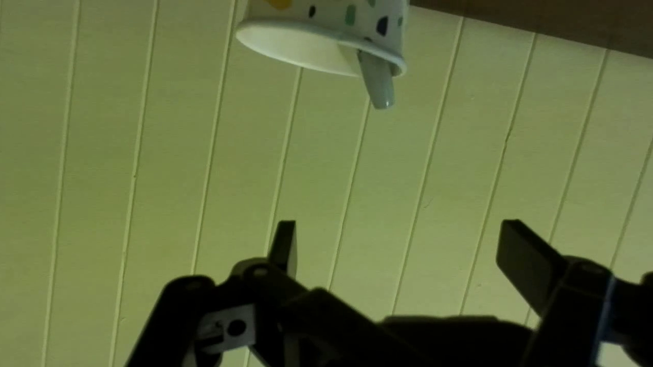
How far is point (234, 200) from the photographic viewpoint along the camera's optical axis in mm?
439

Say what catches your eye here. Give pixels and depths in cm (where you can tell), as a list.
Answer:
- panelled wall [167,178]: 43.5 cm
- marker [378,84]: 19.8 cm
- cup [331,12]

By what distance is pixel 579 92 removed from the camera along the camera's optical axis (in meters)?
0.418

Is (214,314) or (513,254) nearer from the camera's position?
(214,314)

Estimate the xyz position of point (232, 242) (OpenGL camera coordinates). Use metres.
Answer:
(-0.111, -0.070, -0.446)

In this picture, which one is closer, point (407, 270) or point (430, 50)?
point (430, 50)

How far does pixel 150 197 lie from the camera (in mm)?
438

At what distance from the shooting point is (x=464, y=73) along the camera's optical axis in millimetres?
416

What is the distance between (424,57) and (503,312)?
0.319 metres

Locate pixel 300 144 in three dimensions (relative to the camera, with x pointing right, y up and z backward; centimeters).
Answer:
(-2.9, 4.4, -42.9)

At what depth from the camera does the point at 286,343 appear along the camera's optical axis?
9.7cm

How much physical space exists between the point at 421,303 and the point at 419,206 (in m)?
0.120

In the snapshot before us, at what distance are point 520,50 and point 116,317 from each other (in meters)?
0.562

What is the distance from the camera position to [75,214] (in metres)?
0.440

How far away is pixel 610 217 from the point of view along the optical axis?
441 millimetres

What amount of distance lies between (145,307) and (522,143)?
1.591 ft

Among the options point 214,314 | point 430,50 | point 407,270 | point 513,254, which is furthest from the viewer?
point 407,270

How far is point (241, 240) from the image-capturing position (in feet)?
1.464
